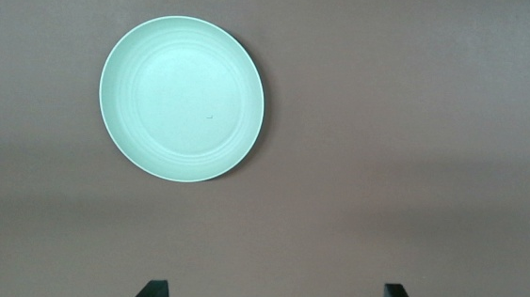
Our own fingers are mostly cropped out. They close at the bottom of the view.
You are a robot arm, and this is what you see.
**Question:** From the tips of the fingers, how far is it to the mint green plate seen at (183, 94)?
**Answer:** Around 41.3 centimeters to the mint green plate seen at (183, 94).

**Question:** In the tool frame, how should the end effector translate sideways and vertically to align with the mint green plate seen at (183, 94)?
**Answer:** The alignment correction needed for the mint green plate seen at (183, 94) in the gripper's own frame is 15.6 centimeters left and 10.8 centimeters up.

